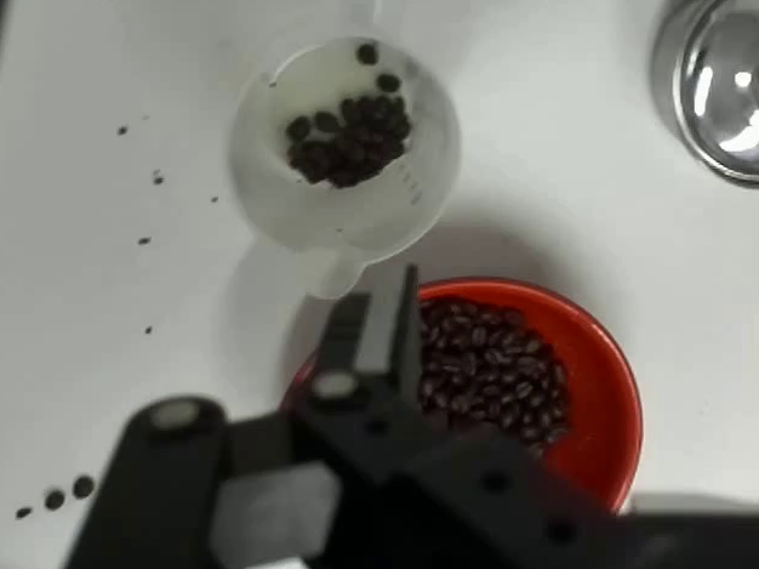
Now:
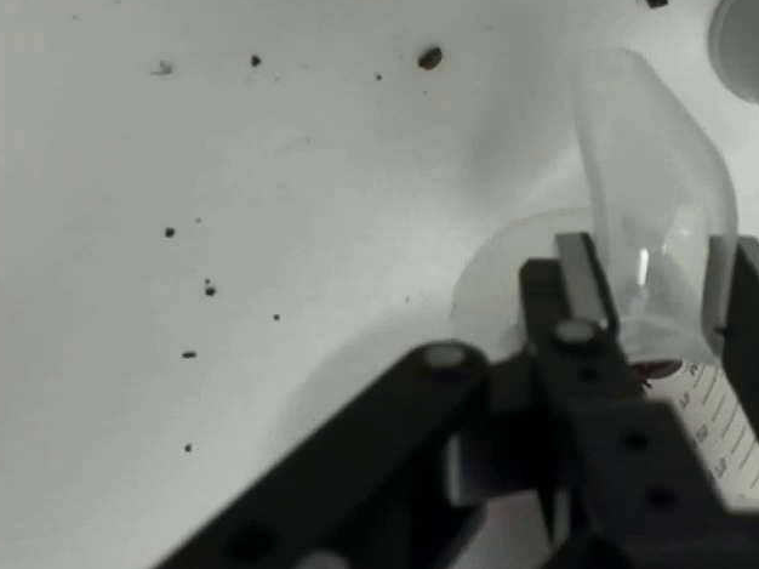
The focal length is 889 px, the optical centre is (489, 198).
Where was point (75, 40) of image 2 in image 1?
out of view
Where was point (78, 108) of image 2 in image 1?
[45, 28]
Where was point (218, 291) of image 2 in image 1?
[165, 180]
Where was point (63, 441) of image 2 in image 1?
[43, 328]
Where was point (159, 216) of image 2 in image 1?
[114, 116]
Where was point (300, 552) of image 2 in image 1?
on the gripper
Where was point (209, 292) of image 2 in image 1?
[157, 182]
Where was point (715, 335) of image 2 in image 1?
moved
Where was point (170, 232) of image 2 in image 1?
[123, 130]
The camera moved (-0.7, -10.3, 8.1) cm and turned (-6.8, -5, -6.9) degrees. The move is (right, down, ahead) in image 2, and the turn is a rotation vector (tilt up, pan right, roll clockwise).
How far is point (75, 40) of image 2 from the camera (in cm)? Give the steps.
Match in image 1: out of view, so can't triangulate
Depth ≈ 27.2 cm
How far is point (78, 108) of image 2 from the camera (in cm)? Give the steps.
Match in image 1: (45, 28)
Lens distortion: small
With the camera's turn undone = (45, 28) rotated by (6.8, 5, 6.9) degrees = (155, -124)
Shift in y = -124 − 108 = -232 px
Pixels from centre = -124 − 198 = -322 px
Depth = (focal length × move down − pixels from centre × move ahead) / shift = (889 × (-10.3) − (-322) × 8.1) / (-232) = (-9156.7 − (-2608.2)) / (-232) = -6548.5 / (-232) = 28.2 cm
